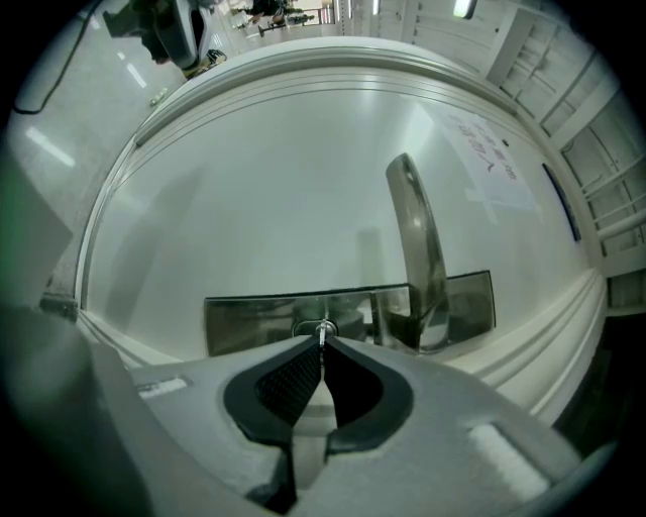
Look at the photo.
Estimate how far from the lens the handle is. Answer in a sentence. The handle has a depth from the camera of 0.08 meters.
What's the camera's distance to the point at (385, 190)? Answer in a sentence. The z-distance from the camera to the point at (385, 190) is 0.16 meters.
